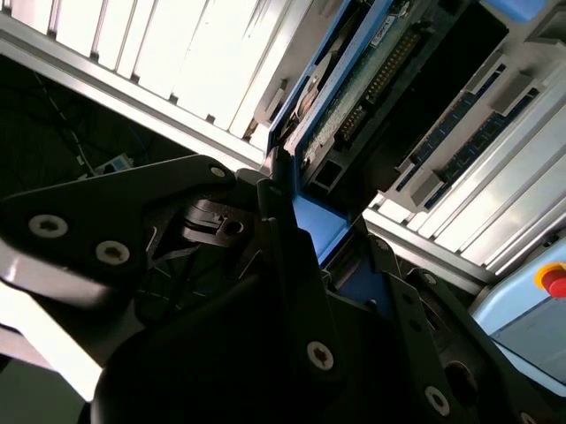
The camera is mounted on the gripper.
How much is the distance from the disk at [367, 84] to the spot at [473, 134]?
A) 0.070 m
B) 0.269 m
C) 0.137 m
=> B
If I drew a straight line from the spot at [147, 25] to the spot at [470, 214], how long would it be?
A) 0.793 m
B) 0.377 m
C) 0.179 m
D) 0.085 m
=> B
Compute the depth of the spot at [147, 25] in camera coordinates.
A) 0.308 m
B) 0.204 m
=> A
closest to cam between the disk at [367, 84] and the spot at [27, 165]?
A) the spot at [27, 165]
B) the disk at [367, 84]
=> B
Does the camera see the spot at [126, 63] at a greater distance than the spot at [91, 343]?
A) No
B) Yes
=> B
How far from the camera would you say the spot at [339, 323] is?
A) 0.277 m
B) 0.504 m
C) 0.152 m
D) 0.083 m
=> D
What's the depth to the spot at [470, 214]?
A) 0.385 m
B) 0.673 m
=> A
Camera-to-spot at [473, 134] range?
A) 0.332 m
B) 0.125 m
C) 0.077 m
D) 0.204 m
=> A
